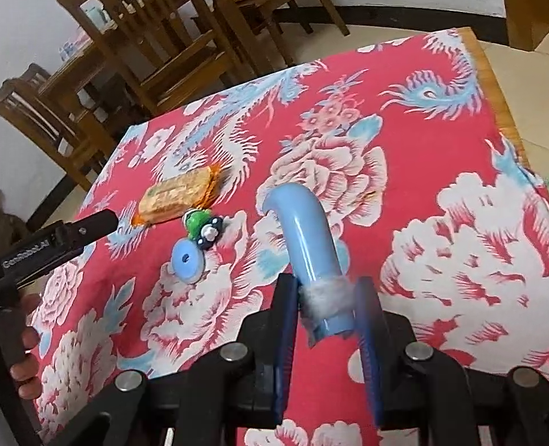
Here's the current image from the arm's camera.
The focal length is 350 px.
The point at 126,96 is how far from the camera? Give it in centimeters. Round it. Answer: 147
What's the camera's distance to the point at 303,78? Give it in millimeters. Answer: 387
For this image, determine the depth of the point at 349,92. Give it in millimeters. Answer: 326
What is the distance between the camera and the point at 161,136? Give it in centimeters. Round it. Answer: 49
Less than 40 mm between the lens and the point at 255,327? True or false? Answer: false
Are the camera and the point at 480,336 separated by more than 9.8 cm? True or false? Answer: true
